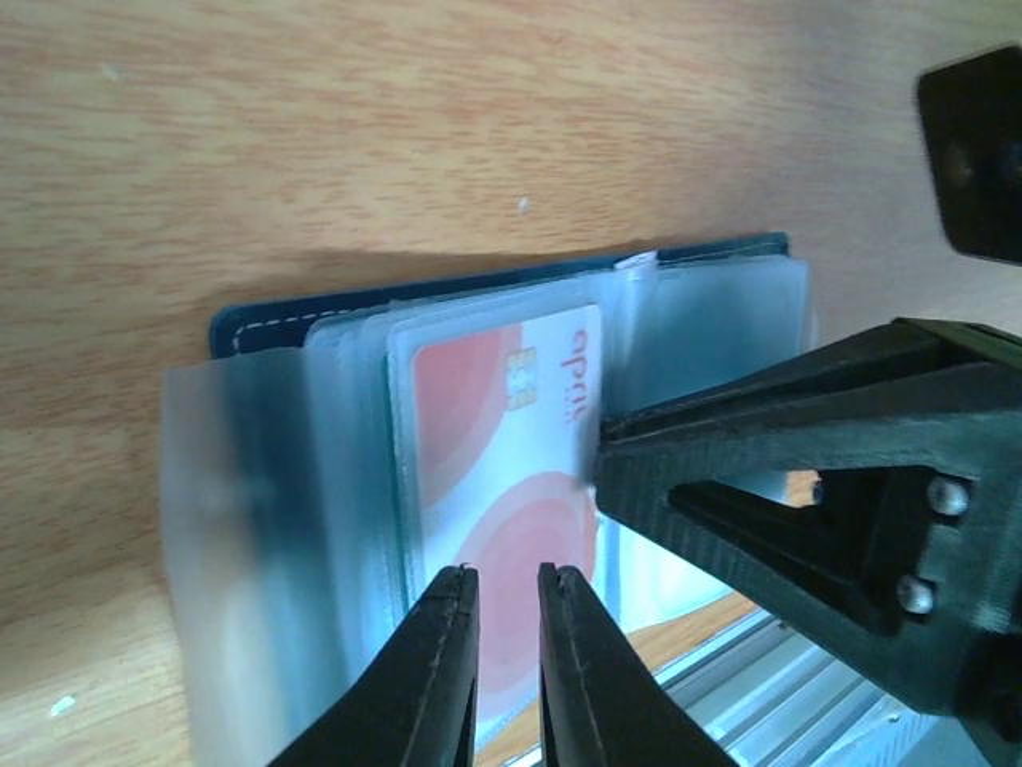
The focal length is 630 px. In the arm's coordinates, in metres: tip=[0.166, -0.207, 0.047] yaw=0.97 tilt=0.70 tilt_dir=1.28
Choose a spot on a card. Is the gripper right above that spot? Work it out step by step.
Card: at (505, 424)
Where the gripper would land: (427, 537)
Error right in the picture ≈ 0.018 m
Error up in the picture ≈ 0.018 m
Picture right, in the arm's axes = (cos(yaw), sin(yaw)) = (cos(0.97), sin(0.97)) = (0.565, 0.825)
Picture up, in the arm's axes = (-sin(yaw), cos(yaw)) = (-0.825, 0.565)
Move = error right * picture right + error up * picture up = 0.018 * (0.565, 0.825) + 0.018 * (-0.825, 0.565) = (-0.005, 0.025) m
Goal = tip + move = (0.166, -0.207) + (-0.005, 0.025) = (0.161, -0.182) m
Length of the move = sqrt((-0.005)^2 + 0.025^2) = 0.025 m
Lined up (within 0.02 m)? 0.025 >= 0.02, so no
